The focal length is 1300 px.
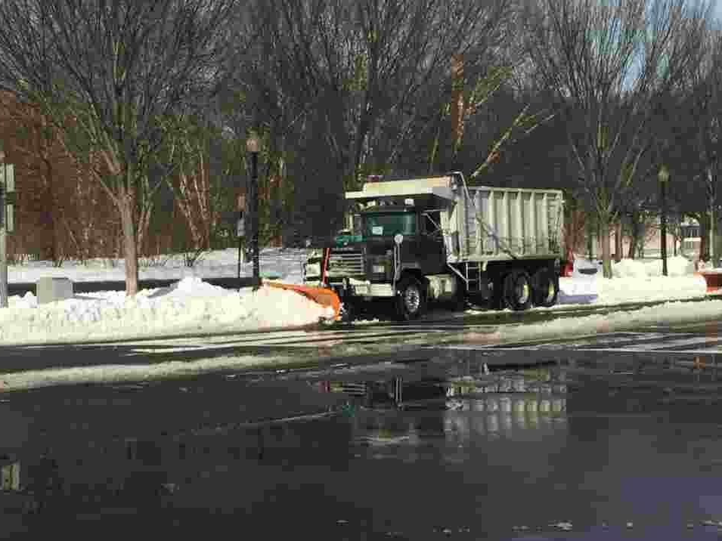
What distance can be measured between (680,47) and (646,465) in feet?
140

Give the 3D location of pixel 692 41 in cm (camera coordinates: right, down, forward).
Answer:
(1277, -882, 5020)

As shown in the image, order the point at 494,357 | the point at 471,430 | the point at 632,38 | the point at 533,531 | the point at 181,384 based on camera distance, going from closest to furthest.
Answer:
the point at 533,531, the point at 471,430, the point at 181,384, the point at 494,357, the point at 632,38

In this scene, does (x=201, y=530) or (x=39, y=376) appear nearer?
(x=201, y=530)

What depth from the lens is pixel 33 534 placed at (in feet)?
24.3

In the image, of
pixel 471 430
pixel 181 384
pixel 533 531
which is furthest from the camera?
pixel 181 384

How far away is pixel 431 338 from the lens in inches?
907

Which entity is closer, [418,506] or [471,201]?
[418,506]

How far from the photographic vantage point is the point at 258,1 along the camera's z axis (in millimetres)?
42432

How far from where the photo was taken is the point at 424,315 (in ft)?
107

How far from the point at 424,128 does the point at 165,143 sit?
41.5ft

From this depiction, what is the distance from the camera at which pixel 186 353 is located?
789 inches

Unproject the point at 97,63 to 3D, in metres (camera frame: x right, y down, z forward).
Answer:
(-6.57, -5.17, 32.44)

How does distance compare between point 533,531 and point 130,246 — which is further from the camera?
point 130,246

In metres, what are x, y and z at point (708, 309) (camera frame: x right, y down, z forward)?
(7.89, 0.89, 29.60)

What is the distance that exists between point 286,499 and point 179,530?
107 cm

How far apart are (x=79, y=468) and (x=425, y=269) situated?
2192 centimetres

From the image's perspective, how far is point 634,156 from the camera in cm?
6179

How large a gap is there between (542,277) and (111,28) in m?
13.3

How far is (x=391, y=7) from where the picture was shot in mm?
40921

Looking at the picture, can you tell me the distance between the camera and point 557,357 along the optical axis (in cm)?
1864

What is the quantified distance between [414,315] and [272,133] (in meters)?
23.5

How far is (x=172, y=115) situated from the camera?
1514 inches
